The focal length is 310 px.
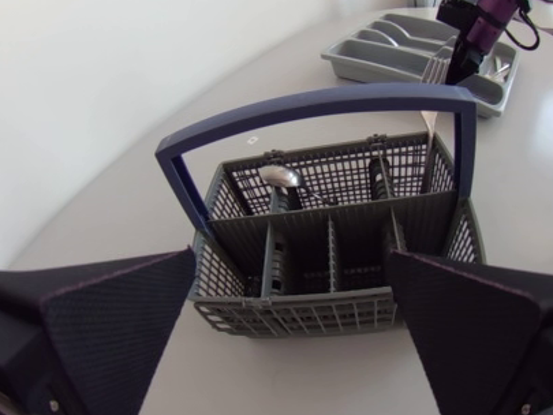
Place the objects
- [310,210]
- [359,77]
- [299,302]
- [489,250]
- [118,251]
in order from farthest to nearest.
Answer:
[359,77], [118,251], [489,250], [310,210], [299,302]

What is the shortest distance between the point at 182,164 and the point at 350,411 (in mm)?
258

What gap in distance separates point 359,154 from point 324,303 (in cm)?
14.5

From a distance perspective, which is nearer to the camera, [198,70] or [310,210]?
[310,210]

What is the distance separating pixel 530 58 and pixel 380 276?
2.122 ft

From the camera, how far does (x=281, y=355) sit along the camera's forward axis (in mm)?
289

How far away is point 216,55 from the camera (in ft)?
2.255

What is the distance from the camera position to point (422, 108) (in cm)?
15.0

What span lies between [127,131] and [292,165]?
0.497m

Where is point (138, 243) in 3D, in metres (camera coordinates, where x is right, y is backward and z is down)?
(-0.212, -0.443, 0.059)

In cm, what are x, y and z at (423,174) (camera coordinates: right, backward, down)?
(14.2, -27.3, -3.0)

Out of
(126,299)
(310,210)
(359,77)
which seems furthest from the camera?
(359,77)

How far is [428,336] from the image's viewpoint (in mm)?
75

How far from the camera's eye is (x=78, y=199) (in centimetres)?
57.5

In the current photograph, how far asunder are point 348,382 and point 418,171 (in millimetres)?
215

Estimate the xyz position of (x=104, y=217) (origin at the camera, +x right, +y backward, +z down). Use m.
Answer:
(-0.317, -0.510, 0.025)

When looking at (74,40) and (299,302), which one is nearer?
(299,302)

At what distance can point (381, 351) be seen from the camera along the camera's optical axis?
0.863 feet

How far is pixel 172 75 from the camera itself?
0.640 metres

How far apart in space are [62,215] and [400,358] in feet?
2.204

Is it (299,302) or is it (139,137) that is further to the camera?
(139,137)

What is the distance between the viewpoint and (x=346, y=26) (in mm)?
758

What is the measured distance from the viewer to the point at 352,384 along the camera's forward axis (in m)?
0.251
